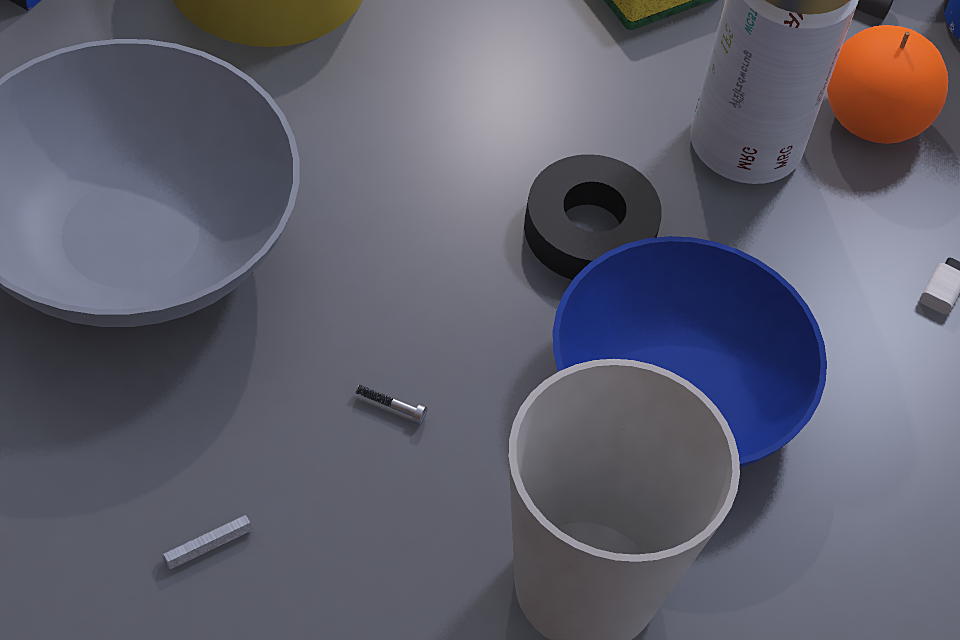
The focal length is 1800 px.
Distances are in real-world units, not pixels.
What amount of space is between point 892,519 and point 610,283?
173 mm

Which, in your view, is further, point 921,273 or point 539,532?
point 921,273

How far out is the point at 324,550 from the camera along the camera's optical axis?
0.802 metres

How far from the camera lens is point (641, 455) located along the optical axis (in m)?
0.773

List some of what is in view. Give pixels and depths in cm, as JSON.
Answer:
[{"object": "plug", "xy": [942, 287], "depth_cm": 90.2}, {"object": "bolt", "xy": [394, 403], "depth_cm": 84.0}]

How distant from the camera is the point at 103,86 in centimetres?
90.1

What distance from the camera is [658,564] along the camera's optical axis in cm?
69.1

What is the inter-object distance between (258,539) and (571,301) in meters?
0.184

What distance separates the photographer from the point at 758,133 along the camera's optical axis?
0.902 m

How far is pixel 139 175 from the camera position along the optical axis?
2.974 ft

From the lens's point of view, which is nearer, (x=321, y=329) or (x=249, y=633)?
(x=249, y=633)

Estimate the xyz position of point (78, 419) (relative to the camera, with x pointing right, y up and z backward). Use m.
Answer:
(-0.185, -0.046, -0.830)

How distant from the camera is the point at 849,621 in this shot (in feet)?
2.638

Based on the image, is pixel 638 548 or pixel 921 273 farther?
pixel 921 273

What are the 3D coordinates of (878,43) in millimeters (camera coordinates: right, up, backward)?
(206, 143, -929)

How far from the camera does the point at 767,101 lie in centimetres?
88.2

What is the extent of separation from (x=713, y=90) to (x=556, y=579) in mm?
296

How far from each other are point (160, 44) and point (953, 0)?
438 mm
